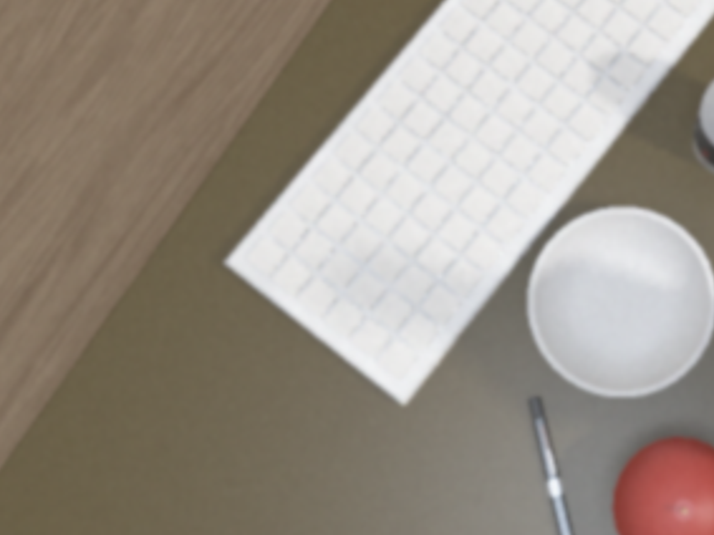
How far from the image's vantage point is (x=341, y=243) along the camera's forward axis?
0.756 m

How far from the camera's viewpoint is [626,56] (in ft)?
2.414

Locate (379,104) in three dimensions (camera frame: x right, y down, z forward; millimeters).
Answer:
(13, -94, 760)

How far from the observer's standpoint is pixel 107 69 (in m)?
1.692

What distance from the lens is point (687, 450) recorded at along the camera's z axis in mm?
668

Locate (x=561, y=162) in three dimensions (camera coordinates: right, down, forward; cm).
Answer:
(11.5, -5.9, 73.9)

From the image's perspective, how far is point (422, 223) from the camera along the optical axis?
0.749 metres

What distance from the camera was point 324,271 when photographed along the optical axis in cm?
75.2

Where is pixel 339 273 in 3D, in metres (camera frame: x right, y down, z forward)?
(-0.009, 0.003, 0.751)

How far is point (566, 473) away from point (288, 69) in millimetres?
286

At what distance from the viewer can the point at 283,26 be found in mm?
1660

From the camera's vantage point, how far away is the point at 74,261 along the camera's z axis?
1.668m

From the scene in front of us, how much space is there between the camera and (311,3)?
165.7 cm
